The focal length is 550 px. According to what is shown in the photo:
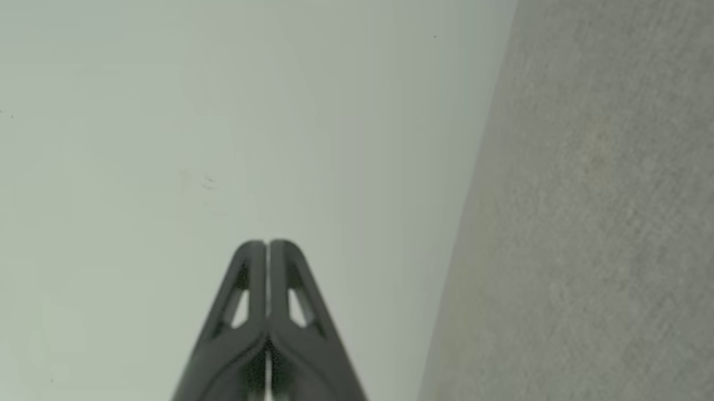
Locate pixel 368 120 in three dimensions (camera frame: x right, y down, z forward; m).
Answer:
(0.008, -0.069, 0.480)

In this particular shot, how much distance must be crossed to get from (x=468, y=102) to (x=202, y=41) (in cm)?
23.4

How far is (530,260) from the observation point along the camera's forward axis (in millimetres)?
300

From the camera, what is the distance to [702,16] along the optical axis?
7.47 inches

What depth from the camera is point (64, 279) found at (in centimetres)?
49.9

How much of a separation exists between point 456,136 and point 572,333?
0.28m

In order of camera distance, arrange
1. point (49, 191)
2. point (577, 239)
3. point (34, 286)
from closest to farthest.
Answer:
point (577, 239) → point (49, 191) → point (34, 286)

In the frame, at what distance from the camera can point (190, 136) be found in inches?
17.17

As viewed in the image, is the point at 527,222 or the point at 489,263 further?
the point at 489,263

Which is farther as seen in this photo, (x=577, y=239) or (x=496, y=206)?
(x=496, y=206)

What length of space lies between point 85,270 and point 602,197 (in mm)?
453

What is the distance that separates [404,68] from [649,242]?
294mm

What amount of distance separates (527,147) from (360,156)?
0.21m

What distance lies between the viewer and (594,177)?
244 mm

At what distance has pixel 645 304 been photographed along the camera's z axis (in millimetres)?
210

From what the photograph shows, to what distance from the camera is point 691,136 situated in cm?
19.3

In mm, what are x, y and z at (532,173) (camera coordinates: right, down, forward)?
(89, -14, 300)

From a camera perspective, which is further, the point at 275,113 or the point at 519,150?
the point at 275,113

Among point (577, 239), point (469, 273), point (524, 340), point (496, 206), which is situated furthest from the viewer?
point (469, 273)

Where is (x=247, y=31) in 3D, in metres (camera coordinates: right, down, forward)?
(-0.084, -0.130, 0.412)

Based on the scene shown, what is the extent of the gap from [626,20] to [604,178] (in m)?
0.06

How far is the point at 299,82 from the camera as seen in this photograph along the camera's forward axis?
1.440ft

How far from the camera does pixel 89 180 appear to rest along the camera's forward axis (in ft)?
1.46
